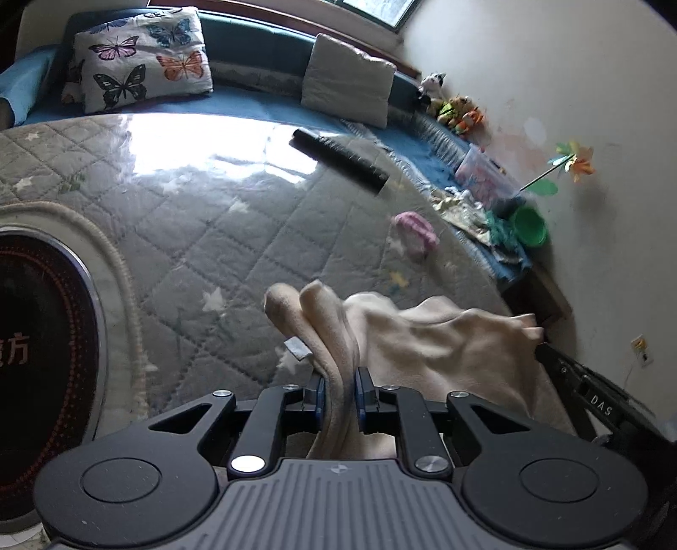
does point (x=283, y=155) sit closer to the lens than point (x=388, y=123) does yes
Measure point (x=388, y=123) to point (x=203, y=231), straight line. No need to be exact. 196 centimeters
What's farther from the viewpoint: point (x=203, y=231) or point (x=542, y=276)? point (x=542, y=276)
Distance, point (x=256, y=269) to point (x=542, y=276)? No need to be exact. 164 centimeters
